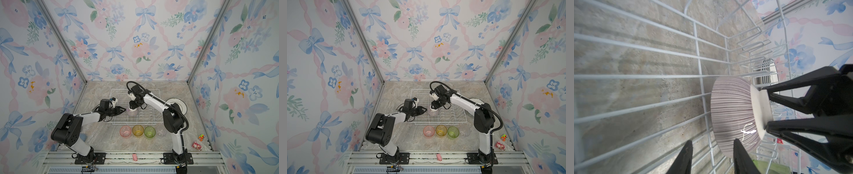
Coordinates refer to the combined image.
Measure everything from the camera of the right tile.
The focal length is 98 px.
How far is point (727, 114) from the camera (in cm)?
10.5
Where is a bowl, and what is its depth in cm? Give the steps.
Position in the image: (732, 108)
Opposite edges: (711, 119), (771, 111)
Apparent size = √((771 - 711)² + (119 - 111)²) = 61 px
Physical size ≈ 7.2 cm
Depth = focal length · physical size / apparent size = 98 · 7.2 / 61 = 11.6 cm
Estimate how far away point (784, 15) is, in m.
0.597
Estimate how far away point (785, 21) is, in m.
0.600
